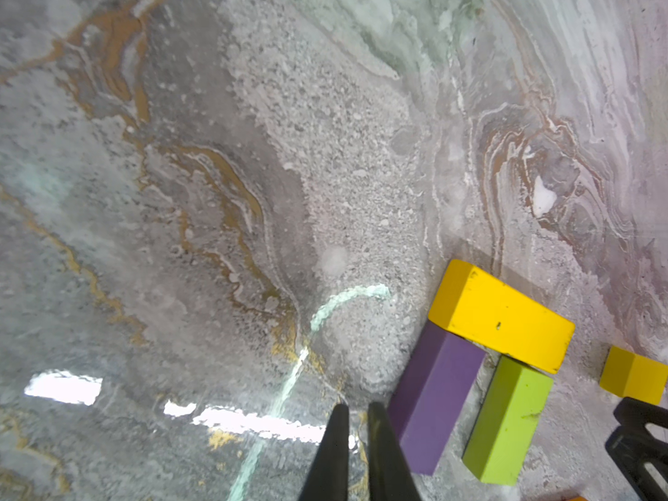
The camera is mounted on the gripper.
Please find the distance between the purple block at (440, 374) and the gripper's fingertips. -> 0.055 m
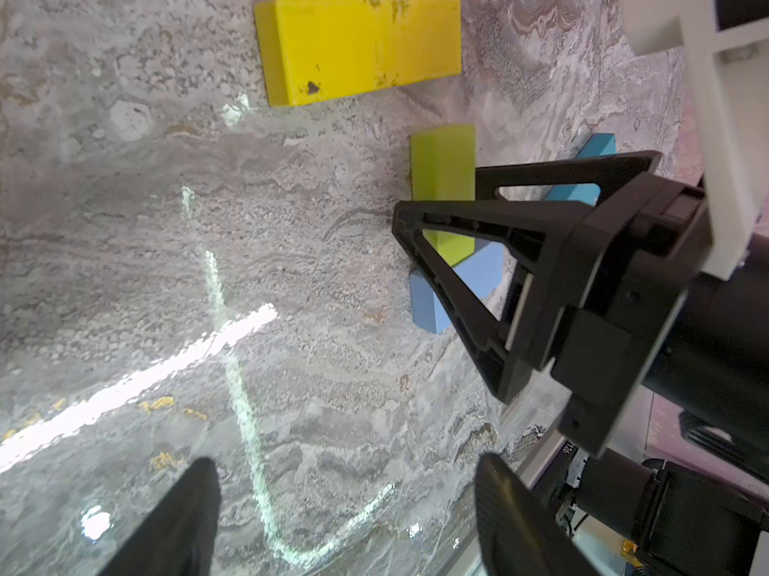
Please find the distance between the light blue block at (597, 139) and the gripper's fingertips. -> 0.311 m
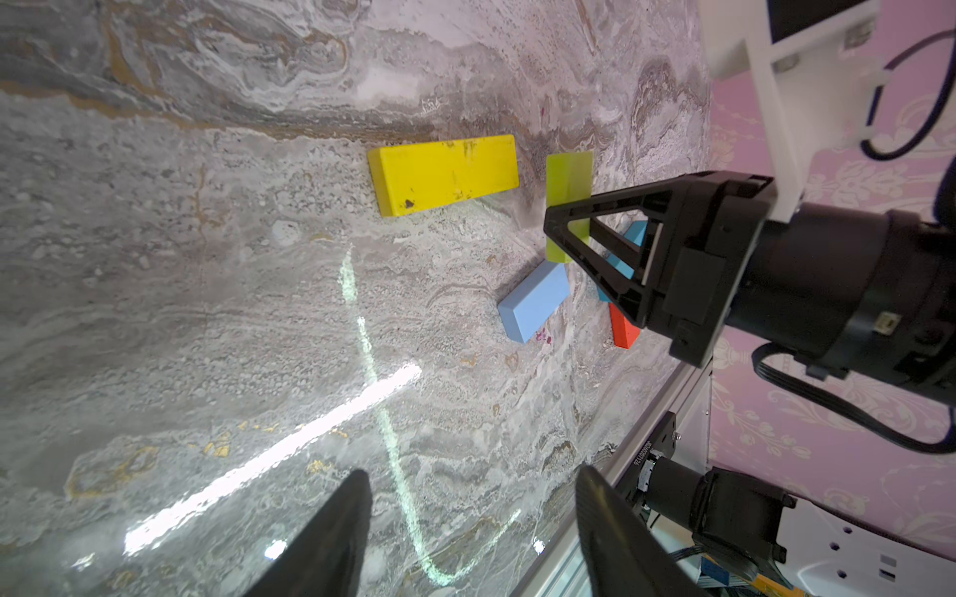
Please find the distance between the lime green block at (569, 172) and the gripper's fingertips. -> 0.158 m
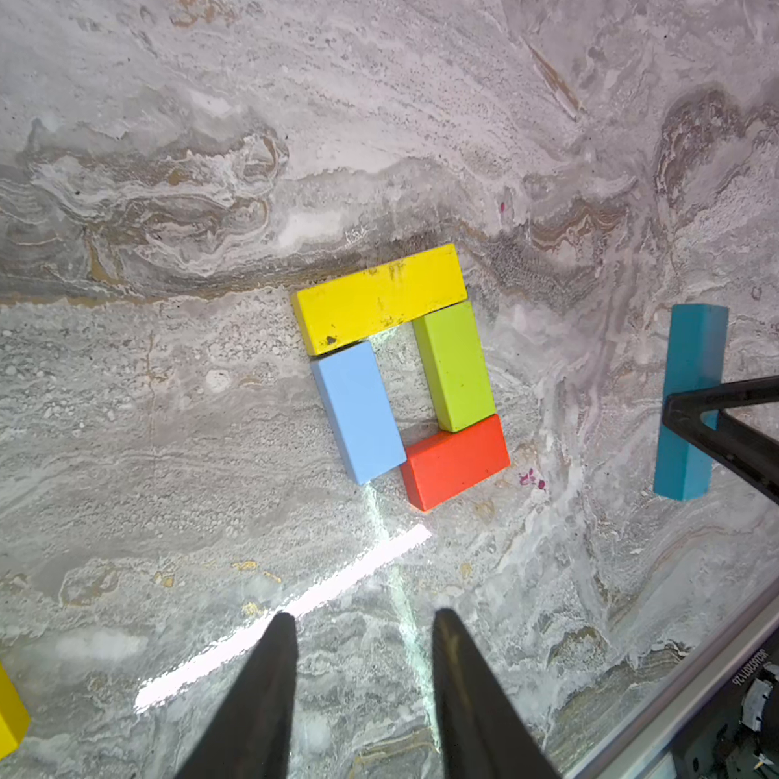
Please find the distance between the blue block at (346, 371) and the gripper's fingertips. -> 0.126 m
